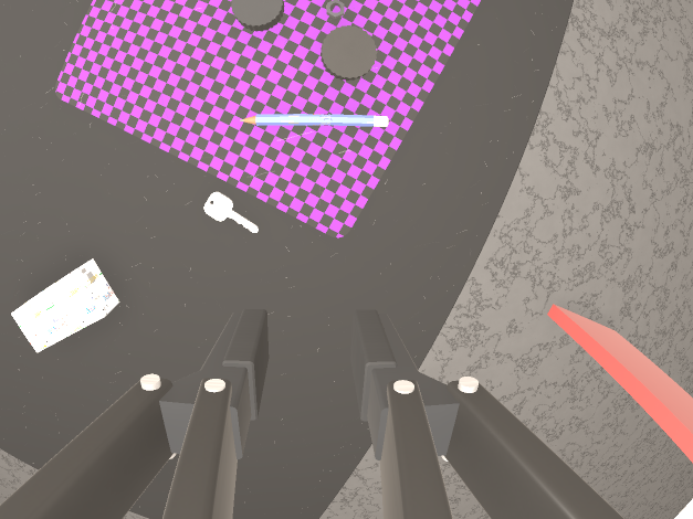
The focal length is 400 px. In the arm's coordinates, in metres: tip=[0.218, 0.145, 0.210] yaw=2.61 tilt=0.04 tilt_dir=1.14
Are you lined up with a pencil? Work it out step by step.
Pencil: pixel (317, 119)
Where the gripper would land: (309, 194)
Gap right in the picture: about 0.008 m
Gap up in the picture: about 0.072 m
Picture right, in the arm's axes = (cos(yaw), sin(yaw)) = (cos(2.61), sin(2.61)) = (-0.862, 0.507)
Picture up, in the arm's axes = (-sin(yaw), cos(yaw)) = (-0.507, -0.862)
Move = gap right * picture right + gap up * picture up = 0.008 * (-0.862, 0.507) + 0.072 * (-0.507, -0.862) = (-0.043, -0.058) m
New position = tip + move = (0.218, 0.145) + (-0.043, -0.058) = (0.175, 0.087) m
Distance to move = sqrt((-0.043)^2 + (-0.058)^2) = 0.072 m
Lined up (within 0.02 m)? 0.072 >= 0.02, so no
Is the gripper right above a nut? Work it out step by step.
Nut: pixel (335, 3)
Where the gripper would land: (309, 194)
Gap right in the picture: about 0.023 m
Gap up in the picture: about 0.185 m
Picture right, in the arm's axes = (cos(yaw), sin(yaw)) = (cos(2.61), sin(2.61)) = (-0.862, 0.507)
Picture up, in the arm's axes = (-sin(yaw), cos(yaw)) = (-0.507, -0.862)
Move = gap right * picture right + gap up * picture up = 0.023 * (-0.862, 0.507) + 0.185 * (-0.507, -0.862) = (-0.114, -0.148) m
New position = tip + move = (0.218, 0.145) + (-0.114, -0.148) = (0.104, -0.003) m
Distance to move = sqrt((-0.114)^2 + (-0.148)^2) = 0.187 m
Lined up (within 0.02 m)? 0.187 >= 0.02, so no
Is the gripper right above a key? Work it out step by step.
Key: pixel (226, 210)
Where the gripper would land: (309, 194)
Gap right in the picture: about -0.081 m
Gap up in the picture: about -0.015 m
Picture right, in the arm's axes = (cos(yaw), sin(yaw)) = (cos(2.61), sin(2.61)) = (-0.862, 0.507)
Picture up, in the arm's axes = (-sin(yaw), cos(yaw)) = (-0.507, -0.862)
Move = gap right * picture right + gap up * picture up = -0.081 * (-0.862, 0.507) + (-0.015) * (-0.507, -0.862) = (0.077, -0.028) m
New position = tip + move = (0.218, 0.145) + (0.077, -0.028) = (0.295, 0.117) m
Distance to move = sqrt(0.077^2 + (-0.028)^2) = 0.082 m
Lined up (within 0.02 m)? 0.082 >= 0.02, so no
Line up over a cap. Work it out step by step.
Cap: pixel (348, 52)
Where the gripper would land: (309, 194)
Gap right in the picture: about 0.035 m
Gap up in the picture: about 0.134 m
Picture right, in the arm's axes = (cos(yaw), sin(yaw)) = (cos(2.61), sin(2.61)) = (-0.862, 0.507)
Picture up, in the arm's axes = (-sin(yaw), cos(yaw)) = (-0.507, -0.862)
Move = gap right * picture right + gap up * picture up = 0.035 * (-0.862, 0.507) + 0.134 * (-0.507, -0.862) = (-0.098, -0.098) m
New position = tip + move = (0.218, 0.145) + (-0.098, -0.098) = (0.120, 0.047) m
Distance to move = sqrt((-0.098)^2 + (-0.098)^2) = 0.139 m
Lined up before moving (within 0.02 m)? 0.139 >= 0.02, so no
